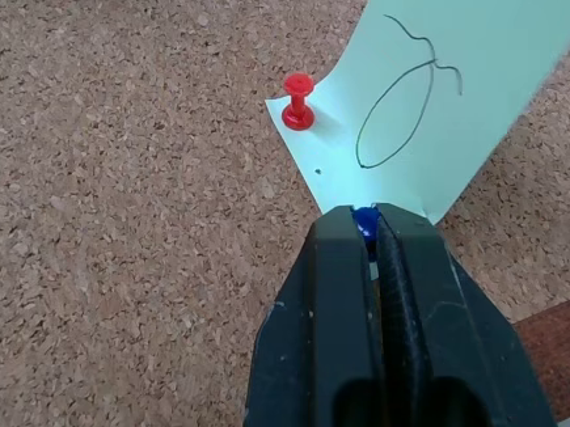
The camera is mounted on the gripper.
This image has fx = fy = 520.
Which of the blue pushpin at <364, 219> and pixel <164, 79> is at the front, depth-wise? the blue pushpin at <364, 219>
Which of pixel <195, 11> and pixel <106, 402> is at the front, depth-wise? pixel <106, 402>
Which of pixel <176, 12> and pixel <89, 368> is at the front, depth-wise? pixel <89, 368>
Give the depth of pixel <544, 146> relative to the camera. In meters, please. approximately 0.121 m
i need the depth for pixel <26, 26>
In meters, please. approximately 0.136 m
